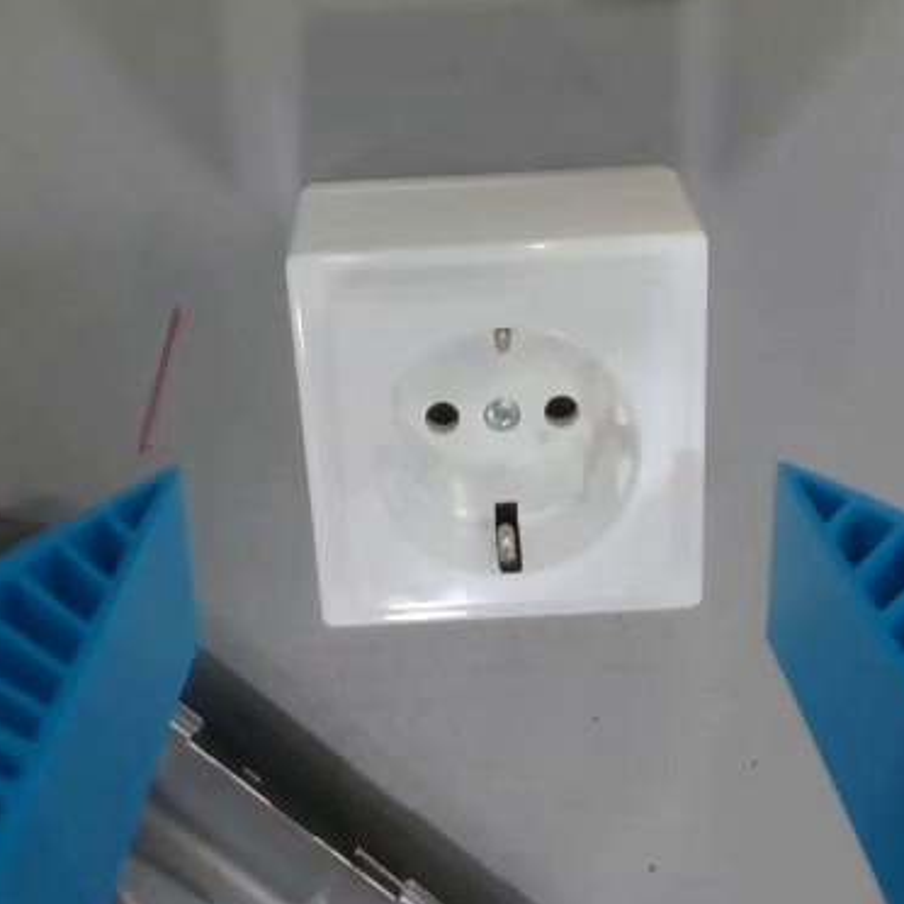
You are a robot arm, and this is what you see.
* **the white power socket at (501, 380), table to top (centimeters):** 4.9
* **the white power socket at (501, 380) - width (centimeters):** 5.9
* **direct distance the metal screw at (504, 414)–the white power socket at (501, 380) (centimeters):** 0.7
